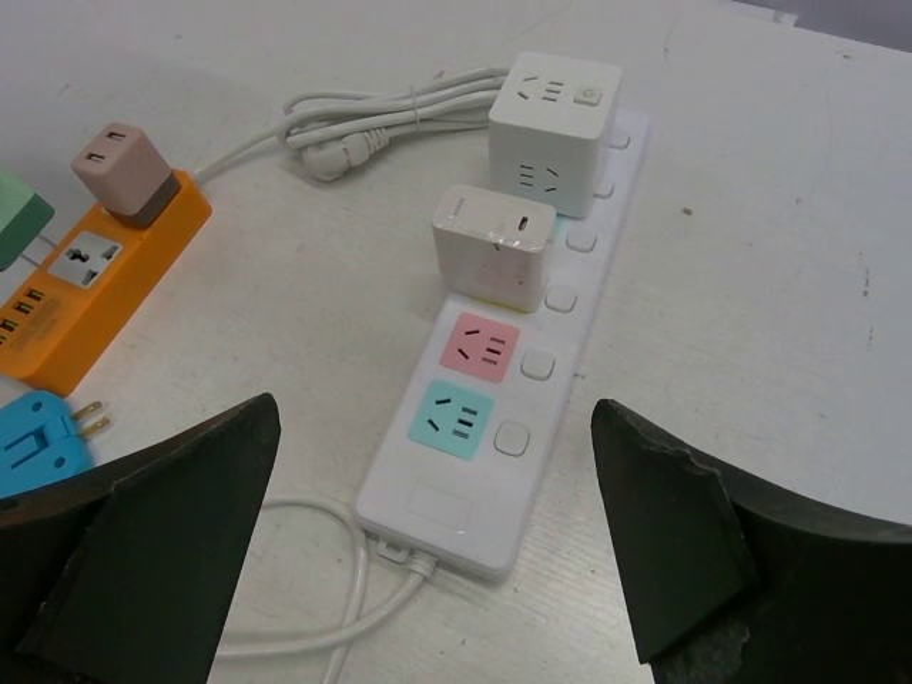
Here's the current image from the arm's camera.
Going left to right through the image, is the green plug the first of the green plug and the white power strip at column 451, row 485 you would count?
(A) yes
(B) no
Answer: (A)
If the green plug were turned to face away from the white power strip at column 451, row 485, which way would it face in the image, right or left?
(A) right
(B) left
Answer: (B)
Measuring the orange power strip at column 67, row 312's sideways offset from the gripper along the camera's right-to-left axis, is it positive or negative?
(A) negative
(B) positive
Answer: (B)
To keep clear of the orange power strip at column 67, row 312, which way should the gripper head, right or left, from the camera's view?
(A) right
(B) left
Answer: (A)
